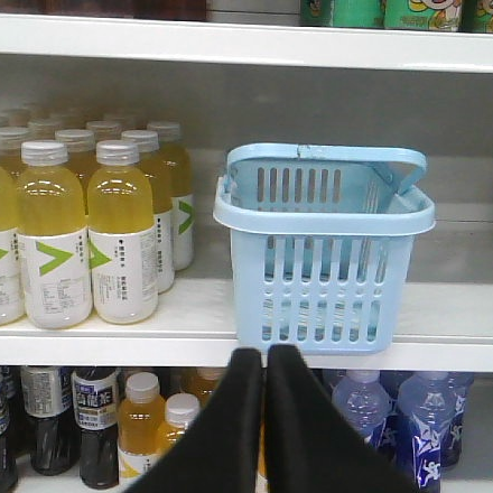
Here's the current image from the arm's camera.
With respect to the gripper tips, the lateral displacement of the basket is forty-nine millimetres right.
